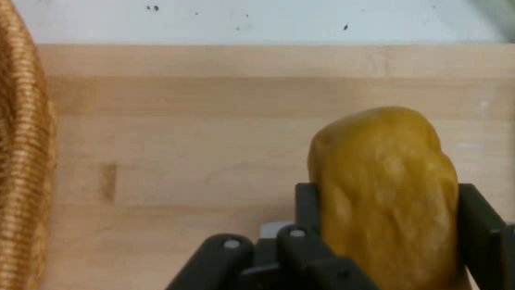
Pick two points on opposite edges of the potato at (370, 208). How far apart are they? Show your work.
Actual size ~ 4.1 cm
Opposite edges: (321, 215), (458, 197)
Size in pixels = sqrt((458 - 321)**2 + (215 - 197)**2) = 138 px
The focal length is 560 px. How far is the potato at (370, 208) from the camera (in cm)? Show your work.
Distance = focal length * actual size / size in pixels = 560 * 4.1 / 138 = 16.6 cm
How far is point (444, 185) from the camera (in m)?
0.17
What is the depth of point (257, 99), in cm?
30.5
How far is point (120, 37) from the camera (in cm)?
34.0
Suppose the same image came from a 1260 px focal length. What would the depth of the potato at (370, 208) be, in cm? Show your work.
Distance = focal length * actual size / size in pixels = 1260 * 4.1 / 138 = 37.4 cm
